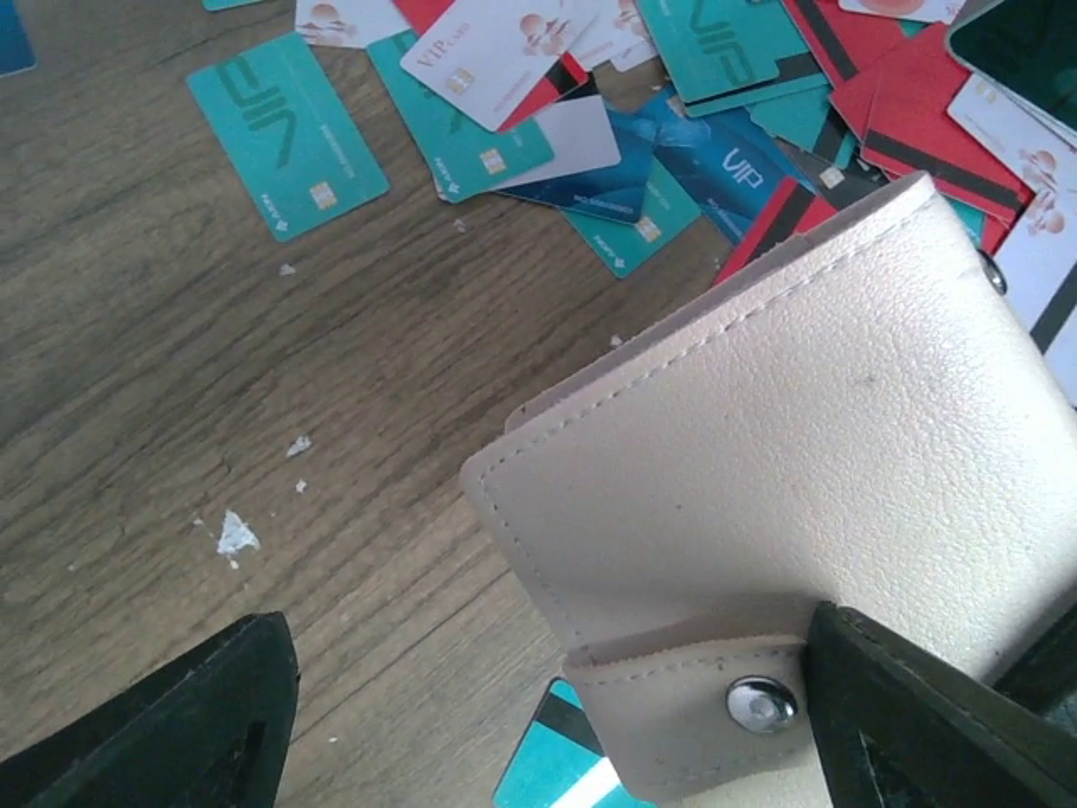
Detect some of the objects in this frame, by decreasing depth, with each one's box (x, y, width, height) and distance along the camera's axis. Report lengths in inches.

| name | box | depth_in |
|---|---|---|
| red plastic card | [783, 0, 122, 88] | 13.1 |
| red plastic card | [981, 217, 29, 39] | 12.9 |
| red plastic card | [862, 24, 161, 200] | 12.9 |
| teal plastic card | [685, 0, 143, 118] | 12.9 |
| blue plastic card | [749, 86, 108, 82] | 12.7 |
| teal plastic card | [638, 0, 141, 104] | 12.6 |
| red plastic card | [714, 178, 122, 106] | 12.4 |
| blue plastic card | [638, 88, 173, 156] | 12.4 |
| teal plastic card | [564, 160, 138, 118] | 12.1 |
| blue plastic card | [503, 108, 155, 114] | 11.9 |
| teal plastic card | [367, 30, 187, 172] | 11.6 |
| teal plastic card | [188, 32, 201, 209] | 11.3 |
| blue plastic card | [493, 680, 160, 128] | 10.4 |

